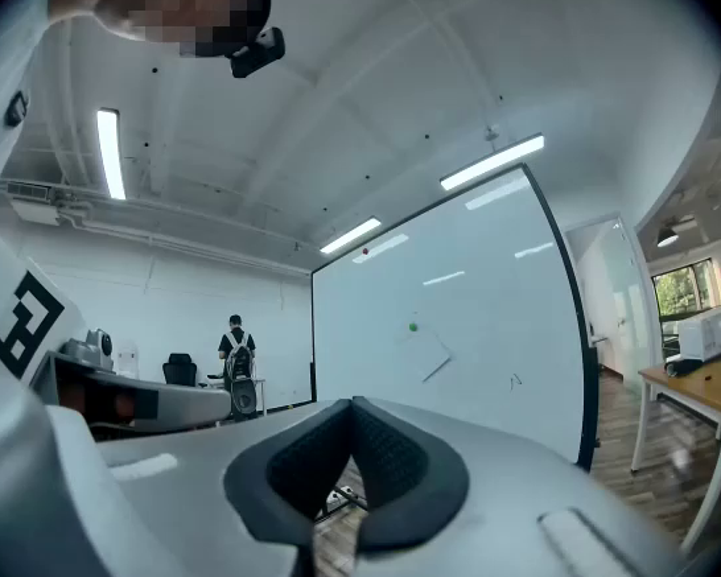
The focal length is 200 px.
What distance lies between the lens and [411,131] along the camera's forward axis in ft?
7.461

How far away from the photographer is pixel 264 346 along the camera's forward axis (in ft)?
10.526

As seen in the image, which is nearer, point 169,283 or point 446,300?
point 446,300

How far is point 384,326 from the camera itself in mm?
824

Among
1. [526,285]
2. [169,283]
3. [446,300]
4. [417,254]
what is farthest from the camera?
[169,283]

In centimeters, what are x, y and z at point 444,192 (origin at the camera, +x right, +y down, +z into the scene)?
(148.7, -171.5, 324.2)

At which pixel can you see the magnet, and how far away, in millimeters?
[413,329], 728 millimeters

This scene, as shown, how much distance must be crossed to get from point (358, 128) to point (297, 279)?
9.513 feet

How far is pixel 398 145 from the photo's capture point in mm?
2484

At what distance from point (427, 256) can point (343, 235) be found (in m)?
2.401

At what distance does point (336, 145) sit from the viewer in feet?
7.826

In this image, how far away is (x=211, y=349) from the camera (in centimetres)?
258.4

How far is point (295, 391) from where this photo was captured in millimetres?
3360

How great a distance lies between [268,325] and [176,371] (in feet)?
5.526

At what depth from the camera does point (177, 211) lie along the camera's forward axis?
2128 mm

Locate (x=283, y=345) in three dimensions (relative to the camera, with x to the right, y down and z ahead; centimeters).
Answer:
(-142.9, 104.8, 345.5)

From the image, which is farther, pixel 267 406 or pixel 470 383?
pixel 267 406

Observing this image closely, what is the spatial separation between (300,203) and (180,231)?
6.828 ft

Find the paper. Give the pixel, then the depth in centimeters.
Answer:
(431, 354), 66.5 centimeters
